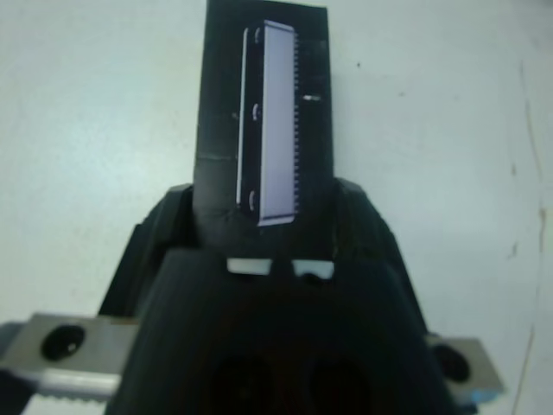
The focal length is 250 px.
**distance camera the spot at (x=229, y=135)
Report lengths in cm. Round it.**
about 10 centimetres

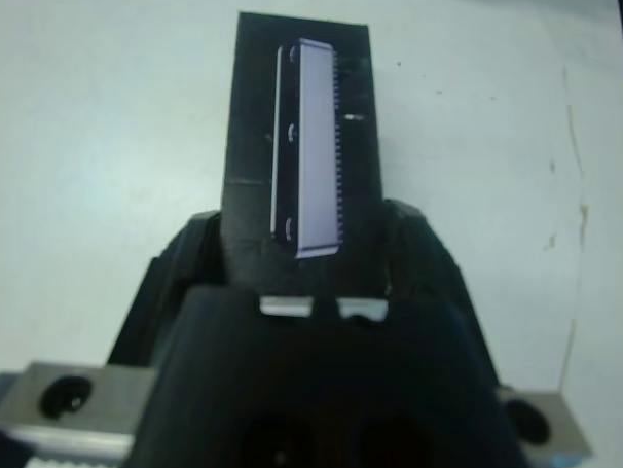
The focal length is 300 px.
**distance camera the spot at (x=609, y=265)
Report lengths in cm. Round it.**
about 19 centimetres

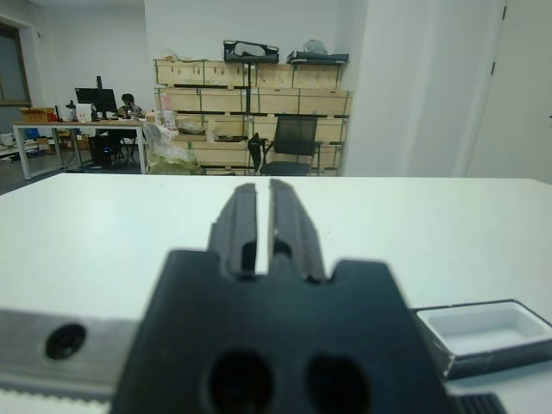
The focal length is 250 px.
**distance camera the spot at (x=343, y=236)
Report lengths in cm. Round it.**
about 37 centimetres

